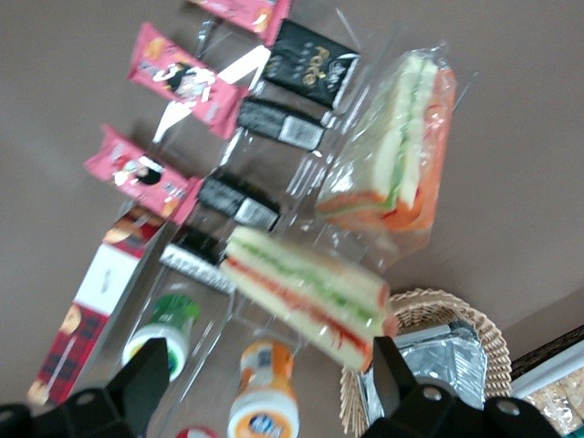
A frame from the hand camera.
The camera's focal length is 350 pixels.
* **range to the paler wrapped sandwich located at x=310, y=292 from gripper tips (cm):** 10
